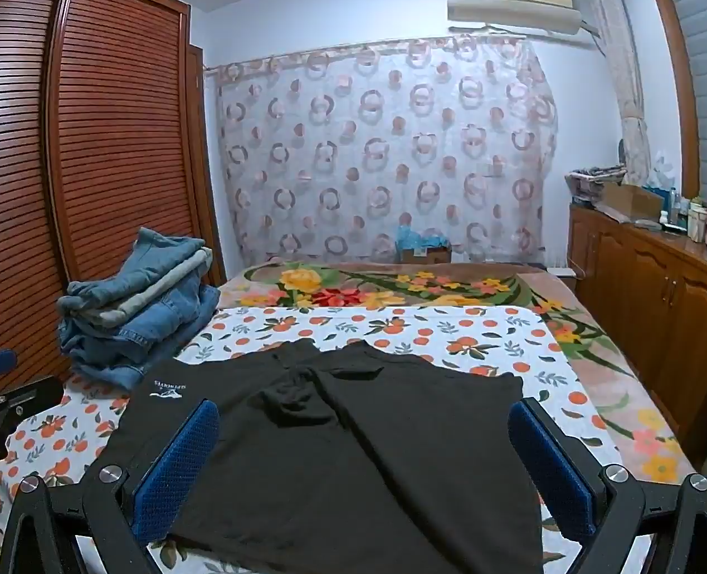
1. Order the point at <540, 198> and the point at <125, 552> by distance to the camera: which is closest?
the point at <125, 552>
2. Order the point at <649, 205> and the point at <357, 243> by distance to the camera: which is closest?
the point at <649, 205>
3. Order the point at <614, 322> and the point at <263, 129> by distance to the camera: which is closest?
the point at <614, 322>
